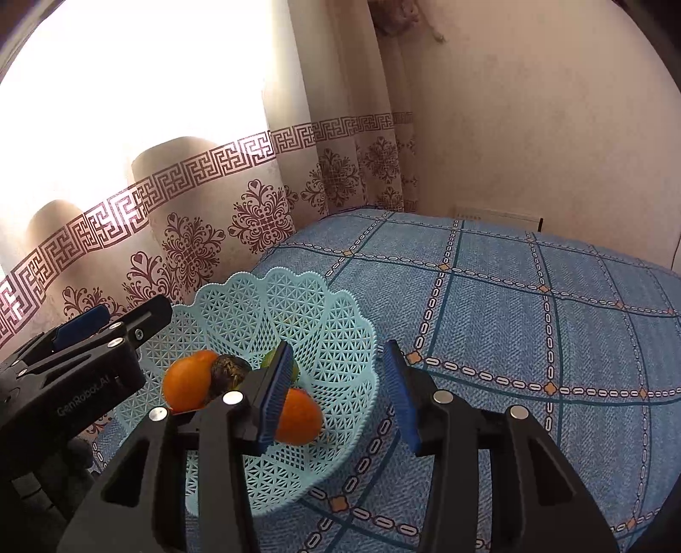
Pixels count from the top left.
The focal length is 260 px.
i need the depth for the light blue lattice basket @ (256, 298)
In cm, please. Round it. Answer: The light blue lattice basket @ (256, 298) sits about 25 centimetres away.
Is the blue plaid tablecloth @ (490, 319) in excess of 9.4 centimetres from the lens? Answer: Yes.
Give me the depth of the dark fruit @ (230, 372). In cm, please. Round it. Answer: It's roughly 18 centimetres from the lens.
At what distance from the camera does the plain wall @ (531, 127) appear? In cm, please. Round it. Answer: 67 centimetres from the camera.
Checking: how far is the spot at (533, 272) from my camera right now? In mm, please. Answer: Depth: 260 millimetres.
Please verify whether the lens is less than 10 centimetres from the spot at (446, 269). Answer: No.
